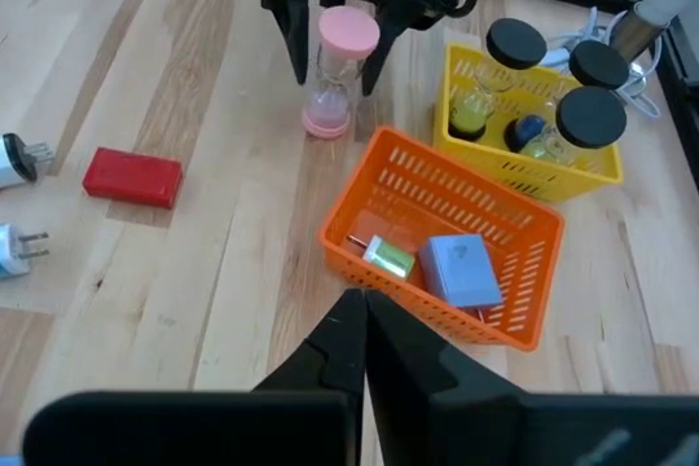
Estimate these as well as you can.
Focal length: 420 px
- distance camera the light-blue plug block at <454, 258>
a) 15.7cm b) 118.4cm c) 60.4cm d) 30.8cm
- d
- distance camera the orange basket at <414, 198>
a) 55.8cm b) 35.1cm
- b
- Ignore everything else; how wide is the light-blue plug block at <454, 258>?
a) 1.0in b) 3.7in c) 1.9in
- c
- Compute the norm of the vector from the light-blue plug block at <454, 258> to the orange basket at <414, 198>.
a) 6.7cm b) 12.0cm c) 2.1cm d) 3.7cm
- a
